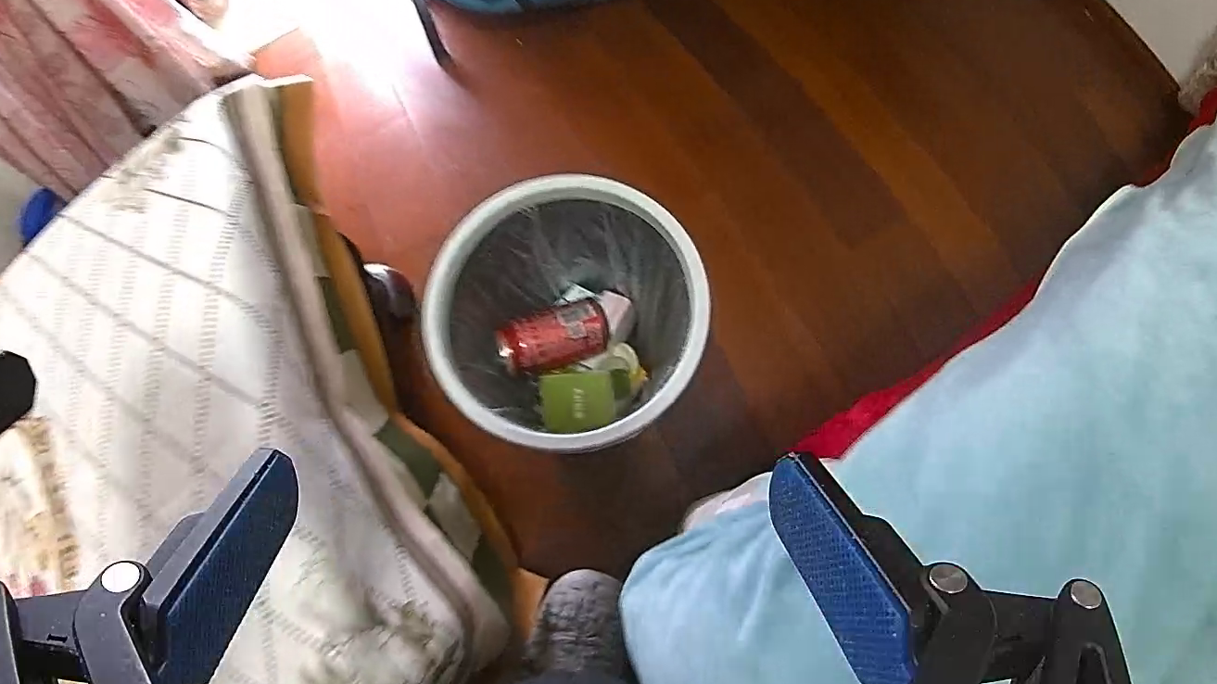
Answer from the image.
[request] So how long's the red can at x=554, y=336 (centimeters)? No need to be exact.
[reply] 12
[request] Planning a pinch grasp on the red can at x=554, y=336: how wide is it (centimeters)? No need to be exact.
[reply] 6
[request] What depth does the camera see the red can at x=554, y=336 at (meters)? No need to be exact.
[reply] 0.61
